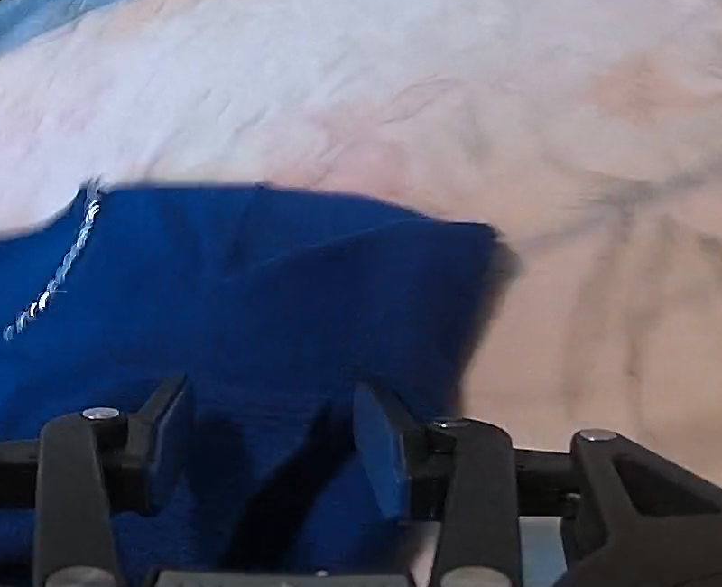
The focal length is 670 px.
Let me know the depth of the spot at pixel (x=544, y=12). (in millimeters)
270 mm or so.
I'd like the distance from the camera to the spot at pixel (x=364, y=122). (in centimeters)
It's roughly 26.5 cm from the lens.
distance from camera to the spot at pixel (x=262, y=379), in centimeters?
16.7 cm or so.
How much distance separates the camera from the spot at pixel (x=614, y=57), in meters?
Maybe 0.230 m.
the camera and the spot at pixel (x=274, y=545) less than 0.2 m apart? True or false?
True
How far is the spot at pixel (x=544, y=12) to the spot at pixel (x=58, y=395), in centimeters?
~24.6 cm
